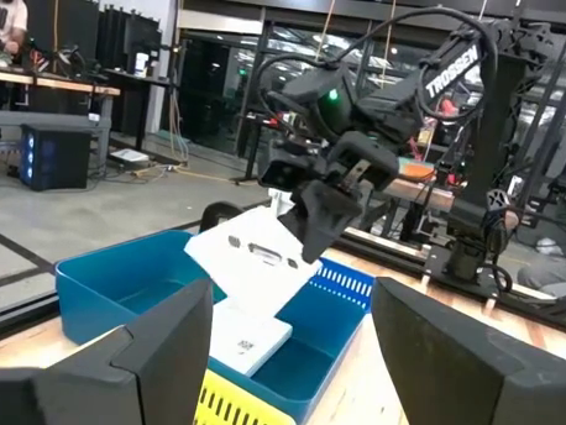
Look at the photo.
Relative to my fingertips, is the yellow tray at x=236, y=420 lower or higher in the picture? The yellow tray at x=236, y=420 is lower in the picture.
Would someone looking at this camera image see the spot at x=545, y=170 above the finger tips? Yes.
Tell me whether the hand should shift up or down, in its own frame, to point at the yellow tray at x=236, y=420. To aim directly at the yellow tray at x=236, y=420, the end effector must shift, in its own frame, down.
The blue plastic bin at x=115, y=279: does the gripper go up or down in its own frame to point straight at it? For pointing at the blue plastic bin at x=115, y=279, the required vertical shift in the gripper's frame is down.
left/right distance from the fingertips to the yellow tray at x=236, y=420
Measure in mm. Around 26 millimeters left.
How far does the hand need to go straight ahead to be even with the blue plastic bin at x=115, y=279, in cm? Approximately 28.8 centimeters.
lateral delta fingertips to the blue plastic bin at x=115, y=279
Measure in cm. 16.6 centimeters left to line up with the blue plastic bin at x=115, y=279.
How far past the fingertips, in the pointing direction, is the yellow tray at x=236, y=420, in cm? 11.3 centimeters more.
